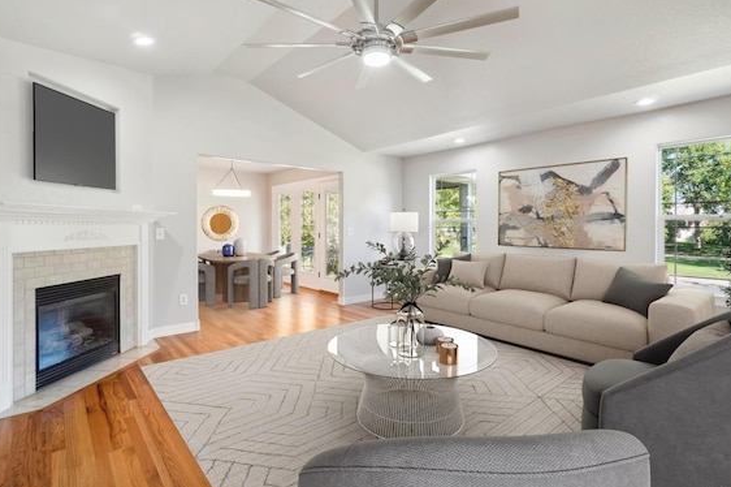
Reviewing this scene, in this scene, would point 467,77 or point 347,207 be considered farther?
point 347,207

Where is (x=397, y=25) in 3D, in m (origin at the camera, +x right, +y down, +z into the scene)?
(0.19, -1.26, 2.18)

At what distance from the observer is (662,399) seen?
1532 millimetres

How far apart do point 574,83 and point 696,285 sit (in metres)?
2.35

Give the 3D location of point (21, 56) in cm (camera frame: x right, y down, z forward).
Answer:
(-251, -137, 285)

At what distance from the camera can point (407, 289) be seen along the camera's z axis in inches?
96.9

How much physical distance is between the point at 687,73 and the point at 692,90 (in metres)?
0.48

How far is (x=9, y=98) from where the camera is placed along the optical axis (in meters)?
2.77

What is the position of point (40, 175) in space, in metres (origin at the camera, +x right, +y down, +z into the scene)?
(-2.47, -0.52, 2.99)

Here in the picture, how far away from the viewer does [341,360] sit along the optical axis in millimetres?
2382

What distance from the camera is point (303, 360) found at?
141 inches

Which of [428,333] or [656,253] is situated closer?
[428,333]

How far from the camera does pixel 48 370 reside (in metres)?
3.05

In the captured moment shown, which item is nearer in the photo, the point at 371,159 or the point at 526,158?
the point at 526,158

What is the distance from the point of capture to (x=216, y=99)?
4644 mm

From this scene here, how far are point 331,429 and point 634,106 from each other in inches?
159

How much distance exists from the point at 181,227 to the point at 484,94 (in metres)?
3.65

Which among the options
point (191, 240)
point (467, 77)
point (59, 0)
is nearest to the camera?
point (59, 0)

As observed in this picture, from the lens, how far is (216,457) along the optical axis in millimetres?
2130

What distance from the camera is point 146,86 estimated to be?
13.3ft

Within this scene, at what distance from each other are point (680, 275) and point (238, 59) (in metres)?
5.14

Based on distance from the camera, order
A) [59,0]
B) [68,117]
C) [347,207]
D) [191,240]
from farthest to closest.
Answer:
[347,207] → [191,240] → [68,117] → [59,0]

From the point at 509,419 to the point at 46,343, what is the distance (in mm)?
3486
